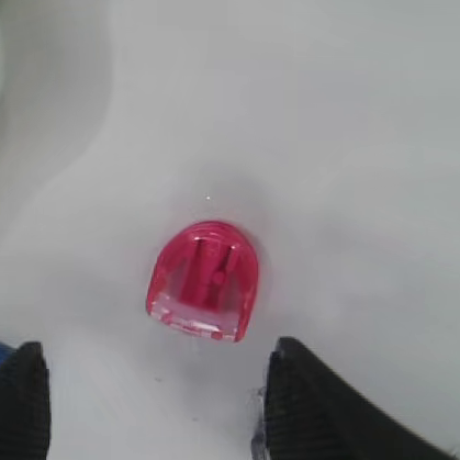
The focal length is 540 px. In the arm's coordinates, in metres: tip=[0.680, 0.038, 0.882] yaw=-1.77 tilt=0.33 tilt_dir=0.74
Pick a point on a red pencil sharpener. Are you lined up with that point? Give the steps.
Red pencil sharpener: pixel (203, 279)
Going straight down, the gripper lands at: (201, 272)
Error right in the picture ≈ 0.001 m
Error up in the picture ≈ -0.003 m
Picture right, in the arm's axes = (cos(yaw), sin(yaw)) = (cos(-1.77), sin(-1.77)) = (-0.198, -0.980)
Picture up, in the arm's axes = (-sin(yaw), cos(yaw)) = (0.980, -0.198)
Move = error right · picture right + error up · picture up = 0.001 · (-0.198, -0.980) + (-0.003) · (0.980, -0.198) = (-0.003, 0.000) m
New position = tip + move = (0.680, 0.038) + (-0.003, 0.000) = (0.677, 0.038) m
Length of the move = √((-0.003)² + 0.000²) = 0.003 m
Lined up (within 0.02 m)? 0.003 < 0.02, so yes
